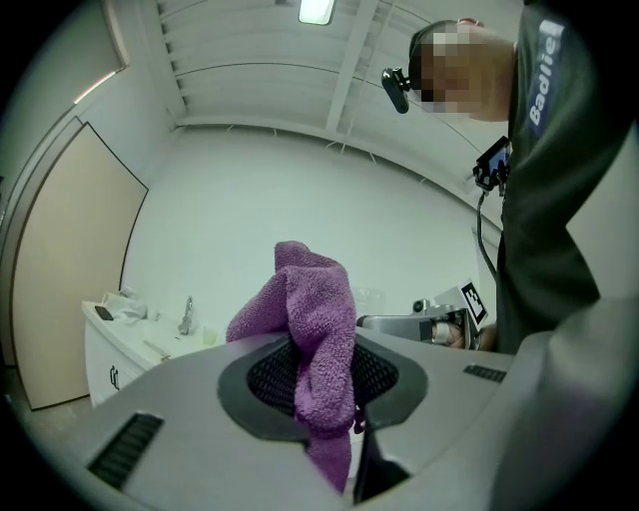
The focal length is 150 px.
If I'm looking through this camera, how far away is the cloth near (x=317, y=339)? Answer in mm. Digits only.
76
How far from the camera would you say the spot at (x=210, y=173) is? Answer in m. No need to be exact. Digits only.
1.12
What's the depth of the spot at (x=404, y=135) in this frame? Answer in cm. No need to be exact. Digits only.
121
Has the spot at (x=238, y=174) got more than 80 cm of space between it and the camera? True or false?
true
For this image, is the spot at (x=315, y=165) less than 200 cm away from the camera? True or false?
true
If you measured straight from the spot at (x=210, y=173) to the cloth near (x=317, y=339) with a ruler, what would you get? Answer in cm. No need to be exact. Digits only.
166
